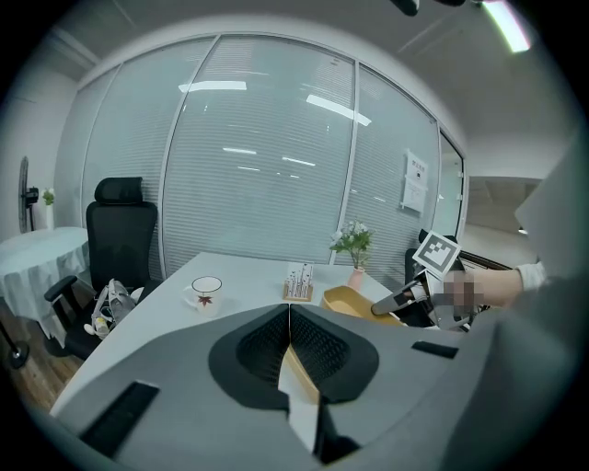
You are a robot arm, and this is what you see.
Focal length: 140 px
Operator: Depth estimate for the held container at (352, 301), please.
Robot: 0.278 metres.
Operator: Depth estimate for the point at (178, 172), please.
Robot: 0.620 metres.
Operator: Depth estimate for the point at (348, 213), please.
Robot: 0.838 metres.
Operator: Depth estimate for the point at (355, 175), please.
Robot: 0.792 metres.
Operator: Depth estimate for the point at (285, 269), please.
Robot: 0.706 metres.
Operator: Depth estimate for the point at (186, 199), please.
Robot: 0.662 metres.
